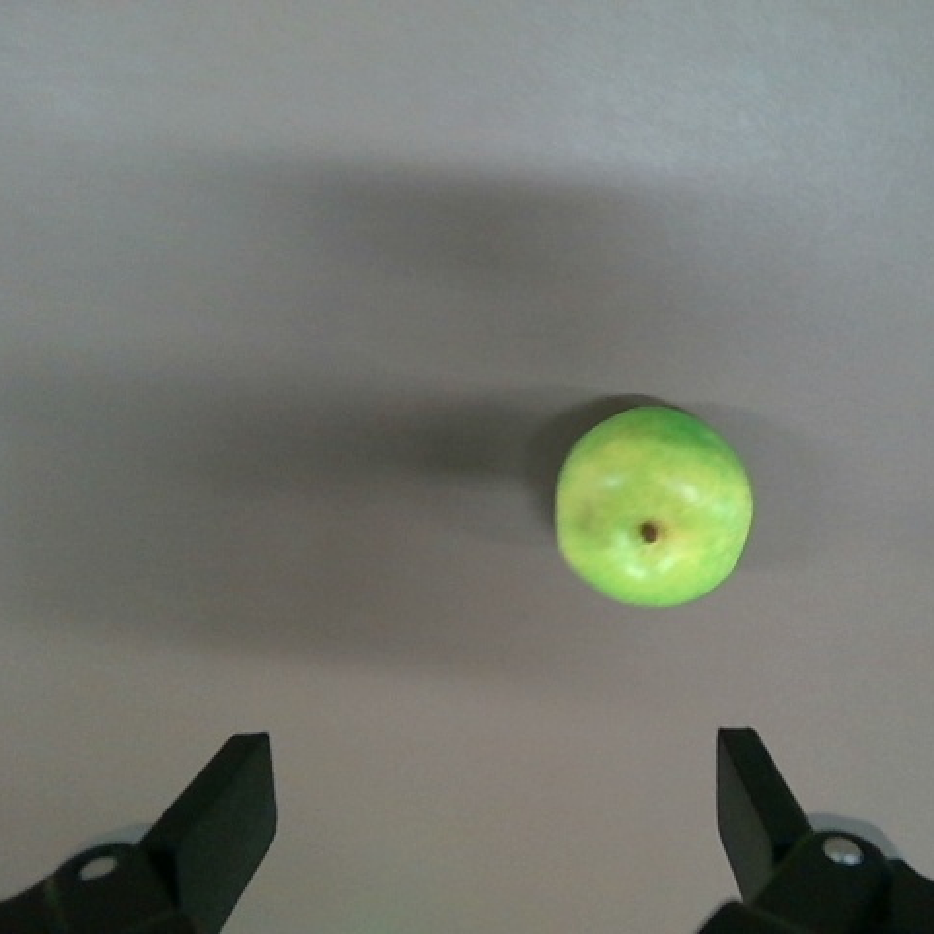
**Question:** Does the hand have to go higher or lower in its camera image to point at the apple?
**Answer:** That's a move up.

**Question:** How big is the sideways gap from the hand to the apple, and which way?
**Answer:** Approximately 5.5 centimeters to the right.

**Question:** From this vantage point, how far off is the apple?
**Answer:** 29.5 centimeters, roughly.

